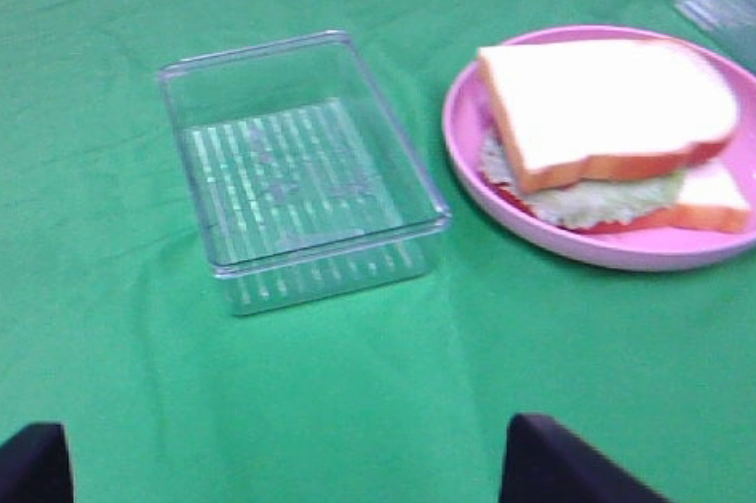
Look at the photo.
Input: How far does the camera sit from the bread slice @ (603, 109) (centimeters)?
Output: Looks like 46.9 centimetres.
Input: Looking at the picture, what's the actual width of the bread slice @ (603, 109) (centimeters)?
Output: Probably around 13.9 centimetres.
